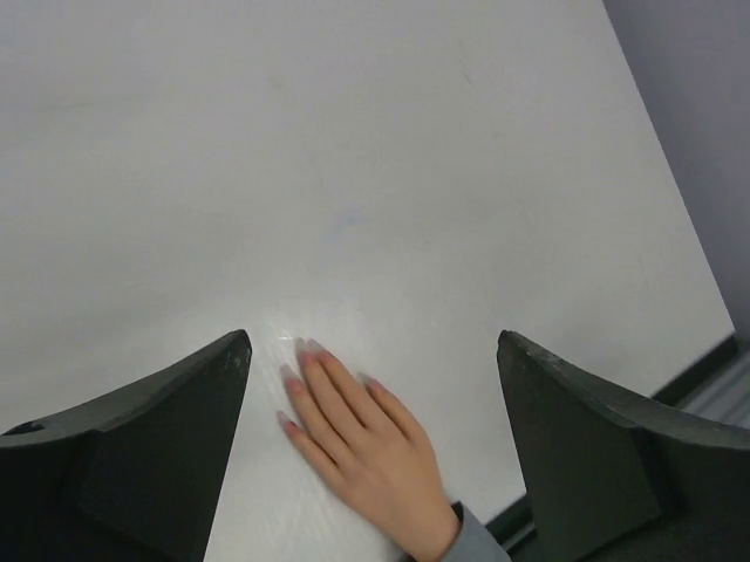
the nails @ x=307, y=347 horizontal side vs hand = left
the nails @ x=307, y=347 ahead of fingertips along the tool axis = 119 mm
